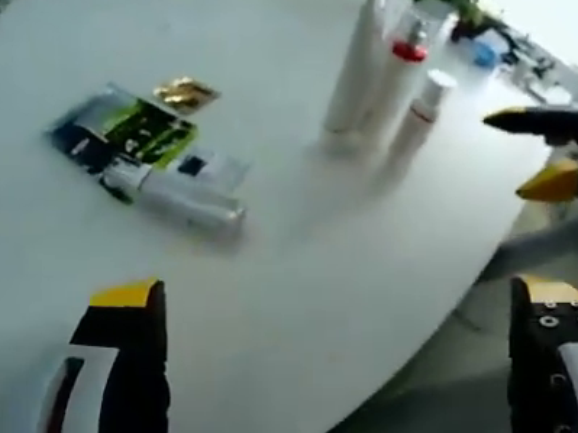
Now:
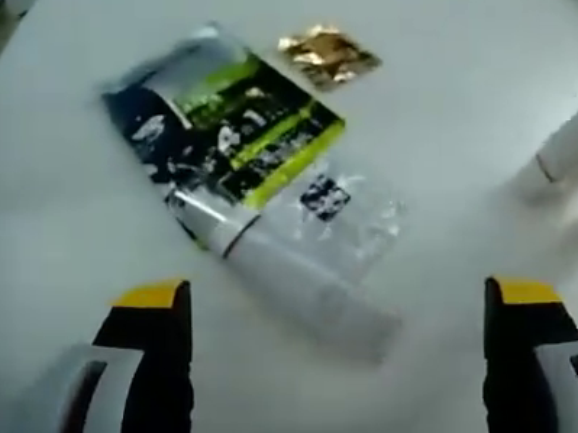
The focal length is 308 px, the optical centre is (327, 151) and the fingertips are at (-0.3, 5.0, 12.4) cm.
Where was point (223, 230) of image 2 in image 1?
[134, 180]
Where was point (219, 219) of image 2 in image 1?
[130, 175]
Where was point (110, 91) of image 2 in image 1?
[50, 129]
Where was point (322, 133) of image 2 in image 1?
[186, 137]
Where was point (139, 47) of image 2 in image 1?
[59, 97]
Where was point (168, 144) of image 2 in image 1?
[95, 153]
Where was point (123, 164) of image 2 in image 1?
[67, 168]
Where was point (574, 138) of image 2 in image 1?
[337, 98]
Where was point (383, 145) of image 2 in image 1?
[224, 137]
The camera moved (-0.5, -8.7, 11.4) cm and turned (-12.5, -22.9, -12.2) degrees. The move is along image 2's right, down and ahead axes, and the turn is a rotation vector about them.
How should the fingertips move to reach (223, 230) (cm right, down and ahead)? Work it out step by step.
Match in image 1: (134, 180)
Lens distortion: large, but it mostly cancels out here
Without the rotation = (134, 180) rotated by (12.5, 22.9, 12.2) degrees = (281, 89)
Shift in y = 89 - 230 = -141 px
Pixels from centre = 89 - 151 = -62 px
Depth = (focal length * move down - pixels from centre * move ahead) / shift = (308 * (-8.7) - (-62) * 11.4) / (-141) = (-2679.6 - (-706.8)) / (-141) = -1972.8 / (-141) = 14.0 cm
Right of the camera: about -5.0 cm
Down from the camera: about 3.8 cm
From the fingertips = (right, down, depth) - fingertips = (-5.0, 3.8, 14.0) - (-0.3, 5.0, 12.4) = (-4.7, -1.2, 1.6) cm
Between the fingers? no
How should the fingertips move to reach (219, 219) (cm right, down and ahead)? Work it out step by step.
Match in image 1: (130, 175)
Lens distortion: large, but it mostly cancels out here
Without the rotation = (130, 175) rotated by (12.5, 22.9, 12.2) degrees = (278, 84)
Shift in y = 84 - 219 = -135 px
Pixels from centre = 84 - 151 = -67 px
Depth = (focal length * move down - pixels from centre * move ahead) / shift = (308 * (-8.7) - (-67) * 11.4) / (-135) = (-2679.6 - (-763.8)) / (-135) = -1915.8 / (-135) = 14.2 cm
Right of the camera: about -5.3 cm
Down from the camera: about 3.3 cm
From the fingertips = (right, down, depth) - fingertips = (-5.3, 3.3, 14.2) - (-0.3, 5.0, 12.4) = (-5.0, -1.7, 1.8) cm
Between the fingers? no
